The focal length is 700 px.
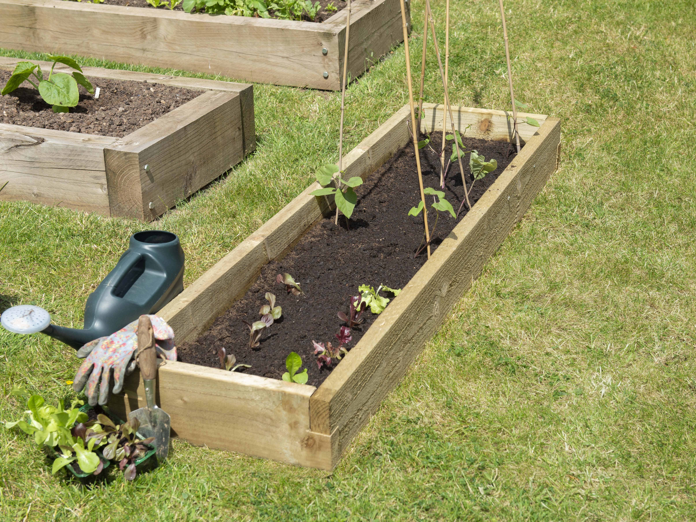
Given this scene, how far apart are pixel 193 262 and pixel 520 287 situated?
1574mm

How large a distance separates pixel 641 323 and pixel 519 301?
1.72ft

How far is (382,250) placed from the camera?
3310mm

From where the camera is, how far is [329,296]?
118 inches

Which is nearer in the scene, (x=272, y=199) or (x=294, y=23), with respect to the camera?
(x=272, y=199)

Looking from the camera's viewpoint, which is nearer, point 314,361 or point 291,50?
point 314,361

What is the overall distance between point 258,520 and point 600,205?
2.69 metres

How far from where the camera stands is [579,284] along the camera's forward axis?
128 inches

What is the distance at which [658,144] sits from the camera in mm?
4552

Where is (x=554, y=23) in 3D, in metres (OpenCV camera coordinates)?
(1.81, -2.08, 6.11)

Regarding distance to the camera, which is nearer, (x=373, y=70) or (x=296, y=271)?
(x=296, y=271)

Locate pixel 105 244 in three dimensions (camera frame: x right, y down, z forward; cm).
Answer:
(-120, -8, 349)

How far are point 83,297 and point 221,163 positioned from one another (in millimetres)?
1312

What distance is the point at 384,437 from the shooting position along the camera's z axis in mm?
2403

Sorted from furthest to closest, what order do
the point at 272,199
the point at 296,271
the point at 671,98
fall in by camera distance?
the point at 671,98 → the point at 272,199 → the point at 296,271

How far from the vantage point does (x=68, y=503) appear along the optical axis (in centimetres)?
215

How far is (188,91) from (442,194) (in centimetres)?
201

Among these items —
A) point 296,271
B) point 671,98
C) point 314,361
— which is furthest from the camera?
point 671,98

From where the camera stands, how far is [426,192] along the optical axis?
3122 millimetres

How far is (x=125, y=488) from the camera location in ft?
7.17

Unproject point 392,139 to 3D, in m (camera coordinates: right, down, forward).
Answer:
(0.27, -0.73, 4.19)

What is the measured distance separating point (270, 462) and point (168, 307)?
2.25 ft

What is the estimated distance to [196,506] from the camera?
84.5 inches
